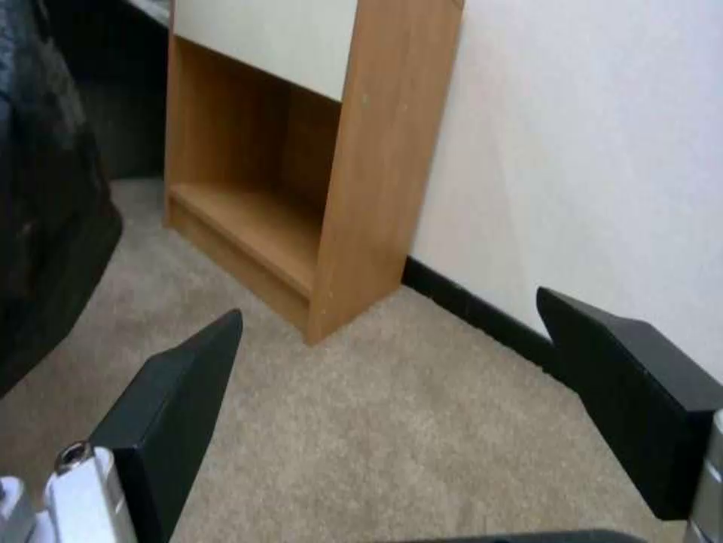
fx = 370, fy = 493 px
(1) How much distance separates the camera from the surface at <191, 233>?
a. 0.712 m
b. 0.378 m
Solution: a
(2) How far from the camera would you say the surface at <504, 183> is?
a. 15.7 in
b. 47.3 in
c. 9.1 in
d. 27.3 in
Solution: d
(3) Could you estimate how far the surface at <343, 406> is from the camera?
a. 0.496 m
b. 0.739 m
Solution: a
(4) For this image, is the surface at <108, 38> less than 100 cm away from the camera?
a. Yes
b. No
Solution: a
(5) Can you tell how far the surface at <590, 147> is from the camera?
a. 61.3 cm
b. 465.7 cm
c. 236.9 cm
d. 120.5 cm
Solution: a
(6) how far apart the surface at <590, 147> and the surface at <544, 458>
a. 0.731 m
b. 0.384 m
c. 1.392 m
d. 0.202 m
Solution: b
